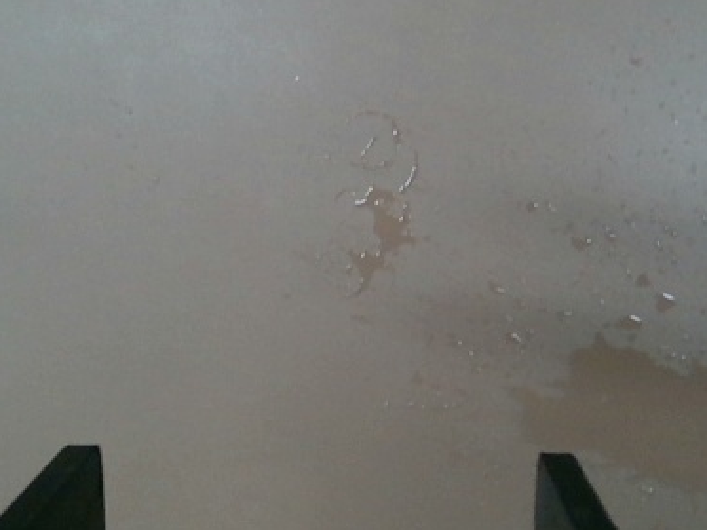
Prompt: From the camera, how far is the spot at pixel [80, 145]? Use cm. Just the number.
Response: 57.4

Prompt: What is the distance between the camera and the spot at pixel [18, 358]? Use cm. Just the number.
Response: 61.3

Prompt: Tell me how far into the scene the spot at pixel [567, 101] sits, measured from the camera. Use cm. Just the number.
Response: 55.5

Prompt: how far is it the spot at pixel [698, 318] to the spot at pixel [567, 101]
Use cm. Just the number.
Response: 20.4

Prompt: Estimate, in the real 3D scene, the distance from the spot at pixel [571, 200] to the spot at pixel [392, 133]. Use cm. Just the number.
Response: 14.9

